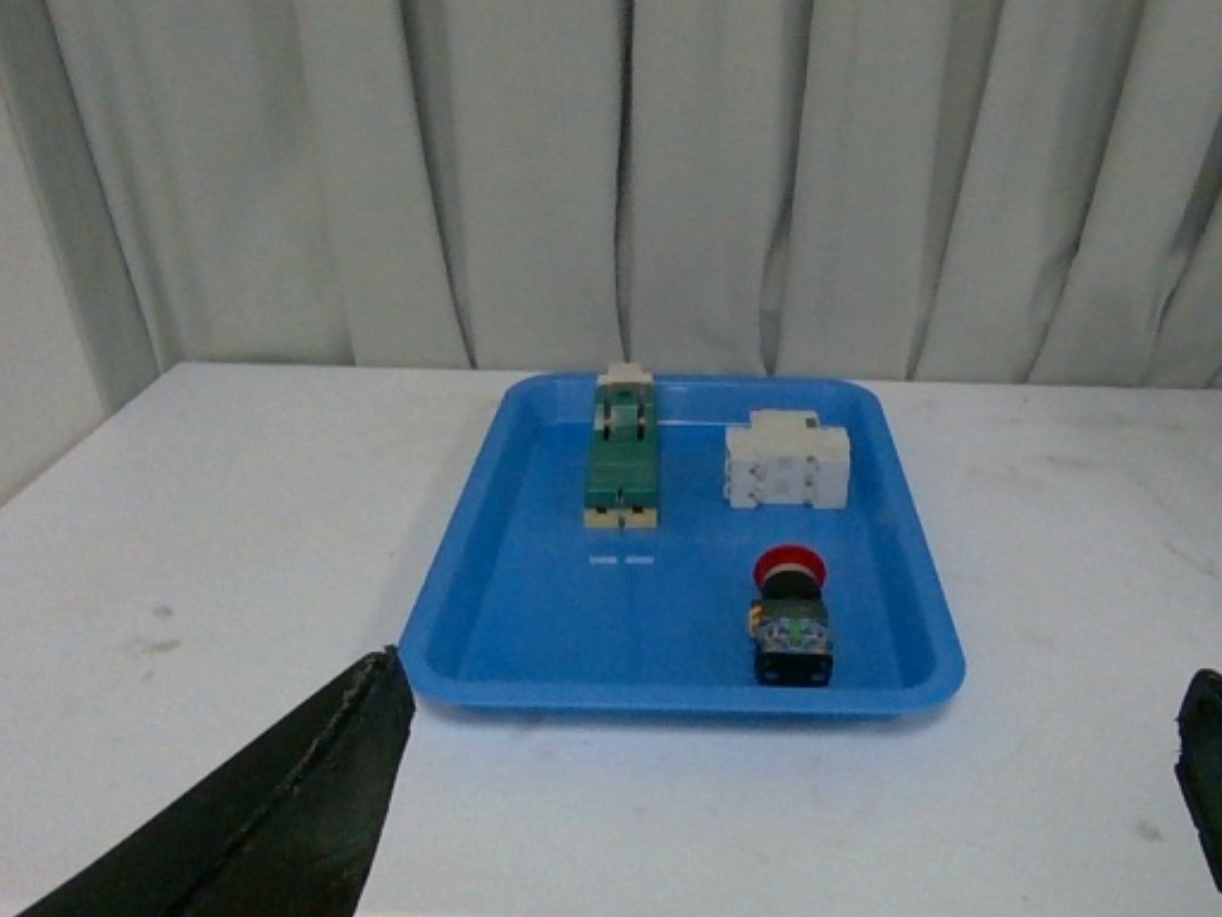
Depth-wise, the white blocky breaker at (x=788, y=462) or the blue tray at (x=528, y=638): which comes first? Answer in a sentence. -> Between the white blocky breaker at (x=788, y=462) and the blue tray at (x=528, y=638), the one that comes first in depth is the blue tray.
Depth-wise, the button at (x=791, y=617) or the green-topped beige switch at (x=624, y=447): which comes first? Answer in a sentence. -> Between the button at (x=791, y=617) and the green-topped beige switch at (x=624, y=447), the one that comes first in depth is the button.
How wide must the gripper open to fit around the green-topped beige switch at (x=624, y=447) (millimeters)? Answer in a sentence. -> The green-topped beige switch at (x=624, y=447) is roughly 42 millimeters across.
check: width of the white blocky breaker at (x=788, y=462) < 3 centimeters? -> No
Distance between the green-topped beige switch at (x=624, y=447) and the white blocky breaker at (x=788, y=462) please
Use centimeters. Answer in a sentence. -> distance from the green-topped beige switch at (x=624, y=447) to the white blocky breaker at (x=788, y=462) is roughly 10.3 centimeters
